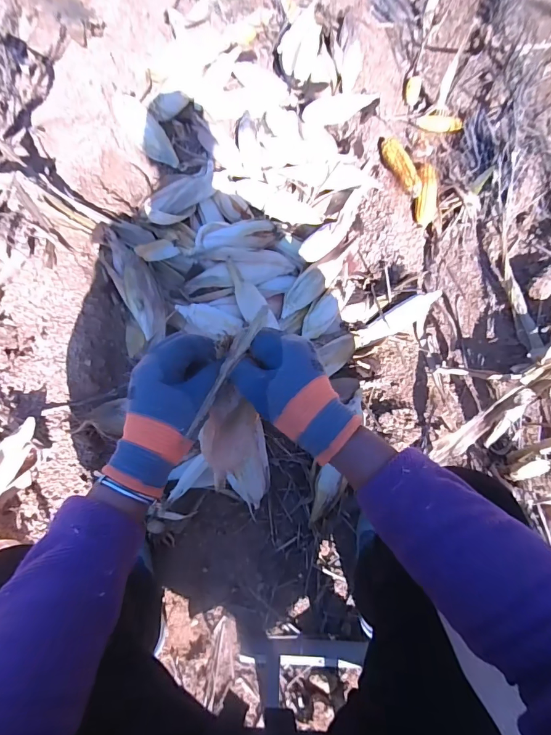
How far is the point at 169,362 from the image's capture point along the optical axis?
1.046 ft

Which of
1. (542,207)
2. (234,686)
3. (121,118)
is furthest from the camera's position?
(121,118)

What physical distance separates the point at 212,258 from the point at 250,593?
2.151ft

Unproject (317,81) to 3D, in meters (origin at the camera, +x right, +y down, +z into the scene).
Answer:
(0.113, -0.767, 1.044)

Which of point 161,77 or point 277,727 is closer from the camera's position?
point 277,727

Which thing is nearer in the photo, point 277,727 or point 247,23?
point 277,727

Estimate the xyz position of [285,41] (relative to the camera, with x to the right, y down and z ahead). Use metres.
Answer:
(0.027, -0.875, 1.043)

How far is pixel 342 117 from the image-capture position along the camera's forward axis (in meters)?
1.04

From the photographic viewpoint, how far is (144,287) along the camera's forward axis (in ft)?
2.53

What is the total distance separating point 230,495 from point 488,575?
1.794 feet

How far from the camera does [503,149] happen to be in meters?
0.91

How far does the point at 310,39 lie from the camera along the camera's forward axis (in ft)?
3.38

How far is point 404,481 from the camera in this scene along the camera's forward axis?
0.29 m

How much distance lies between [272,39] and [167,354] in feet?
4.07

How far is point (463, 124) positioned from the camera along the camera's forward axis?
40.44 inches

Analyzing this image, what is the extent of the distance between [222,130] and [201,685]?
4.054 feet

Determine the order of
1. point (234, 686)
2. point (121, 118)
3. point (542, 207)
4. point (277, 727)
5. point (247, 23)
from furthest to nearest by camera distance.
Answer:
point (247, 23)
point (121, 118)
point (542, 207)
point (234, 686)
point (277, 727)

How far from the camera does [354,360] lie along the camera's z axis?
826mm

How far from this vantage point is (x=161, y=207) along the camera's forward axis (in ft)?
2.90

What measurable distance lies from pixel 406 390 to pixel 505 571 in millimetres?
551

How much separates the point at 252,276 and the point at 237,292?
0.163ft

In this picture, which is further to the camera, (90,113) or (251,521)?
(90,113)

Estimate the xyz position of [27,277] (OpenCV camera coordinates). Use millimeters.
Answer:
(-554, -200, 869)
